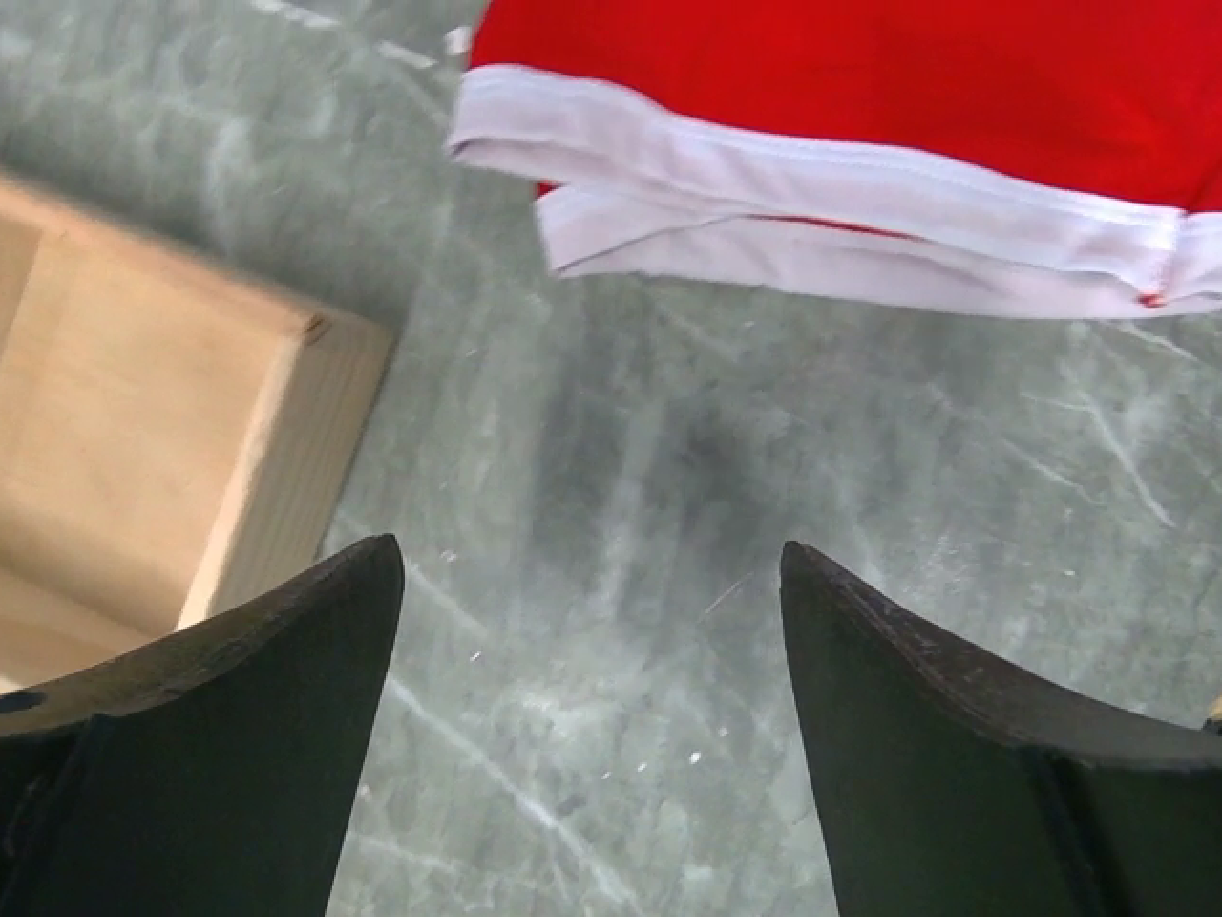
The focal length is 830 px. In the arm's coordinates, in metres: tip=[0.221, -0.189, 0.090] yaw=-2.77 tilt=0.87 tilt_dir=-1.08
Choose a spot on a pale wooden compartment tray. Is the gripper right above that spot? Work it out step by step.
Pale wooden compartment tray: at (92, 405)
Where the gripper would land: (640, 519)
Gap right in the image ≈ -0.162 m
Gap up in the image ≈ 0.030 m
Image right, in the arm's axes = (cos(yaw), sin(yaw)) = (cos(-2.77), sin(-2.77)) = (-0.932, -0.363)
Image up, in the arm's axes = (-sin(yaw), cos(yaw)) = (0.363, -0.932)
Move = gap right · image right + gap up · image up = -0.162 · (-0.932, -0.363) + 0.030 · (0.363, -0.932) = (0.162, 0.031) m
Goal = tip + move = (0.221, -0.189) + (0.162, 0.031) = (0.383, -0.158) m
Length of the move = √(0.162² + 0.031²) = 0.165 m
Lined up (within 0.02 m)? 0.165 ≥ 0.02, so no
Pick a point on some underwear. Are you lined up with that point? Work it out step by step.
Underwear: at (980, 157)
Where the gripper would land: (640, 519)
Gap right in the image ≈ 0.082 m
Gap up in the image ≈ 0.090 m
Image right, in the arm's axes = (cos(yaw), sin(yaw)) = (cos(-2.77), sin(-2.77)) = (-0.932, -0.363)
Image up, in the arm's axes = (-sin(yaw), cos(yaw)) = (0.363, -0.932)
Move = gap right · image right + gap up · image up = 0.082 · (-0.932, -0.363) + 0.090 · (0.363, -0.932) = (-0.044, -0.114) m
Goal = tip + move = (0.221, -0.189) + (-0.044, -0.114) = (0.177, -0.303) m
Length of the move = √((-0.044)² + (-0.114)²) = 0.122 m
Lined up (within 0.02 m)? 0.122 ≥ 0.02, so no
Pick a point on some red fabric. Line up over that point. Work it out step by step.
Red fabric: at (1144, 100)
Where the gripper would land: (640, 519)
Gap right in the image ≈ 0.122 m
Gap up in the image ≈ 0.105 m
Image right, in the arm's axes = (cos(yaw), sin(yaw)) = (cos(-2.77), sin(-2.77)) = (-0.932, -0.363)
Image up, in the arm's axes = (-sin(yaw), cos(yaw)) = (0.363, -0.932)
Move = gap right · image right + gap up · image up = 0.122 · (-0.932, -0.363) + 0.105 · (0.363, -0.932) = (-0.076, -0.142) m
Goal = tip + move = (0.221, -0.189) + (-0.076, -0.142) = (0.145, -0.331) m
Length of the move = √((-0.076)² + (-0.142)²) = 0.161 m
Lined up before the move (within 0.02 m)? 0.161 ≥ 0.02, so no
